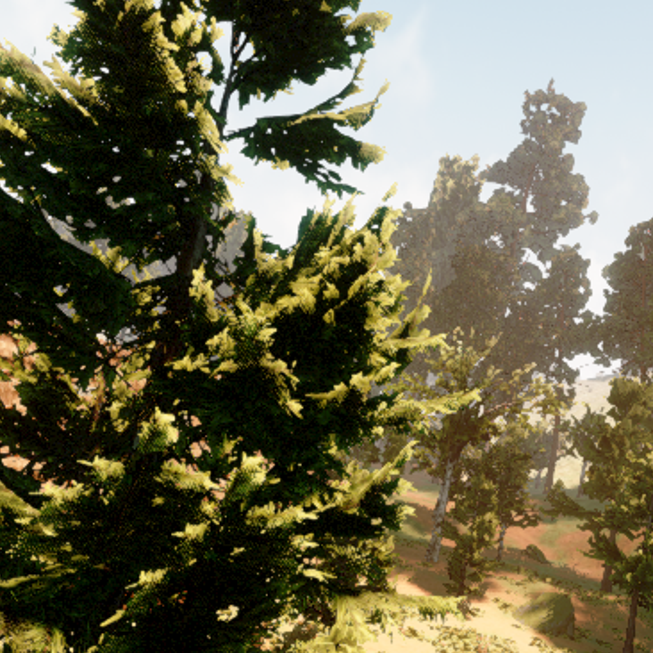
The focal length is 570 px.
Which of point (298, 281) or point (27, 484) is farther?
point (27, 484)

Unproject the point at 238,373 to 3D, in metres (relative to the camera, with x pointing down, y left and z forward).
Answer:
(0.35, 0.59, 4.02)

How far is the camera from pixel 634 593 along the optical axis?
21788 mm

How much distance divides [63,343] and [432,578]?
2865cm

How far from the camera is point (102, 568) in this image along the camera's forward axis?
153 inches

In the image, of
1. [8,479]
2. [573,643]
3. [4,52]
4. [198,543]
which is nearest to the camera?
[198,543]

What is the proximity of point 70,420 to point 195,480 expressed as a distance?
893 cm

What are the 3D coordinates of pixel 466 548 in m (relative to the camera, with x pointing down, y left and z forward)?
(10.49, -6.62, 25.19)

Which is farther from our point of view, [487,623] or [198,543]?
[487,623]

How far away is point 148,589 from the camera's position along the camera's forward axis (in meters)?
2.73

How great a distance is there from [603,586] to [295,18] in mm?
37619

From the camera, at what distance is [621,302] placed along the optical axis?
58.3m

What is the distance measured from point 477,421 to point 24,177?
31414 mm

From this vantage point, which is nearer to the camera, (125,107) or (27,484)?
(125,107)

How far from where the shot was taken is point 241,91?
6.41 metres

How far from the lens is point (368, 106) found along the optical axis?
6.08 meters

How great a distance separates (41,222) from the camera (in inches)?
203

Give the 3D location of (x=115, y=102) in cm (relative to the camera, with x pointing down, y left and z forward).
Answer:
(-154, 146, 445)

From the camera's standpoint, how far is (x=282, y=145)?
6469 millimetres

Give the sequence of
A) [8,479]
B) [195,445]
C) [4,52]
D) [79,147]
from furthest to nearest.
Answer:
[195,445] → [8,479] → [79,147] → [4,52]

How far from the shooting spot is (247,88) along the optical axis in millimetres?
6981

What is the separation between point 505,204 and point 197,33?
7837 centimetres

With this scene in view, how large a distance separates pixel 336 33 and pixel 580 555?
4460cm
